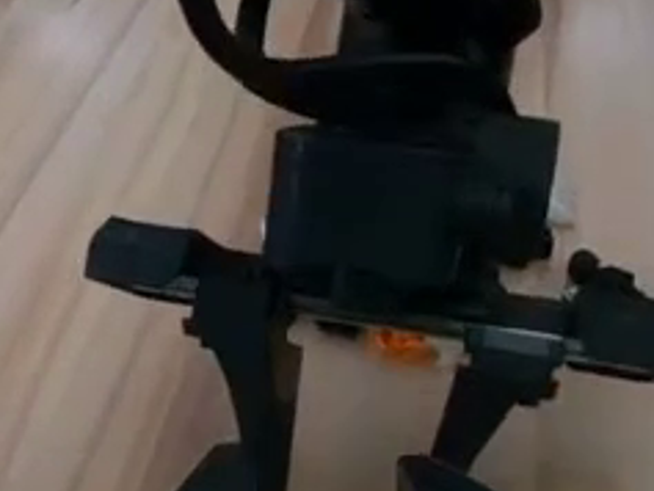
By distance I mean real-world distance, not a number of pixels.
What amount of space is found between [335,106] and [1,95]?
35.2 centimetres

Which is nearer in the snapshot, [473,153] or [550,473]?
[473,153]

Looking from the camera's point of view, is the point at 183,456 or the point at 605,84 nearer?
the point at 183,456

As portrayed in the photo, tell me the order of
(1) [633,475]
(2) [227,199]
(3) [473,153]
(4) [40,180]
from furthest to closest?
(4) [40,180]
(2) [227,199]
(1) [633,475]
(3) [473,153]

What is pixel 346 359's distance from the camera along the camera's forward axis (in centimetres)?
35.5

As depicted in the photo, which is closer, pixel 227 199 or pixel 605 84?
pixel 227 199

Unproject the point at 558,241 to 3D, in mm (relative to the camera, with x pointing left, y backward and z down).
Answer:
(-101, -396, -1)

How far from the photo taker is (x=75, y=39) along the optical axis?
1.886 feet

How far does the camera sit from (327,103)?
0.800ft

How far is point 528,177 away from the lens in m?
0.23

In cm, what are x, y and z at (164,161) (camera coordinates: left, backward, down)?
(8.5, -46.8, -4.3)

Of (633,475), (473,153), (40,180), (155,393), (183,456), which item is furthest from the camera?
(40,180)

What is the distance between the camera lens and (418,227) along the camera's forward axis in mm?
222

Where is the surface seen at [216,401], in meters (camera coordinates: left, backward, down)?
(0.043, -0.344, 0.061)

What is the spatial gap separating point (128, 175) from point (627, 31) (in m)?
0.29

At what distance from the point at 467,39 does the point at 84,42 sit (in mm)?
372

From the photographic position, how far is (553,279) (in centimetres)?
37.8

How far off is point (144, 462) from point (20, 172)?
0.692 ft

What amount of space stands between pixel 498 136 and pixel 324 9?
0.37m

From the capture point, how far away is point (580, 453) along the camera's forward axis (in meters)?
0.31

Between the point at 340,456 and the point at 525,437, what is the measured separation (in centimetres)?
6.7

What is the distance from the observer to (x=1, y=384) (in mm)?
360

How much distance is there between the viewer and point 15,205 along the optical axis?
0.45 meters
